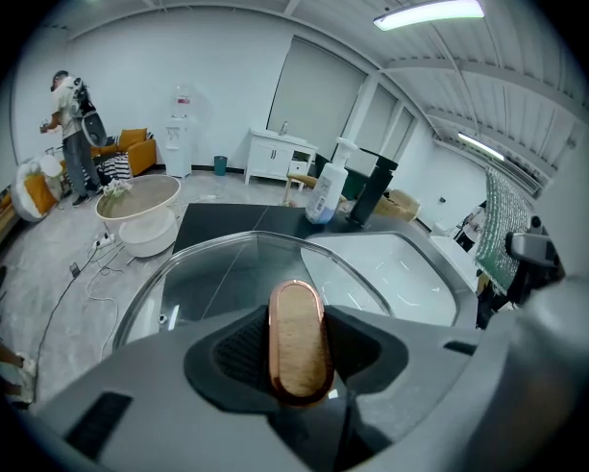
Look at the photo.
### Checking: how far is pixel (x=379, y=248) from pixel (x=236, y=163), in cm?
about 267.4 centimeters

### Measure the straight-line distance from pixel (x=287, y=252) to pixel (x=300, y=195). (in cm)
about 230.9 centimeters

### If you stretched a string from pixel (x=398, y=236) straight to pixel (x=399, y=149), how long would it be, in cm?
about 434.3 centimeters

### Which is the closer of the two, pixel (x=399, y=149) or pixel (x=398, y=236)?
pixel (x=398, y=236)

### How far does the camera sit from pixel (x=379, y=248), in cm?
about 34.0 centimeters

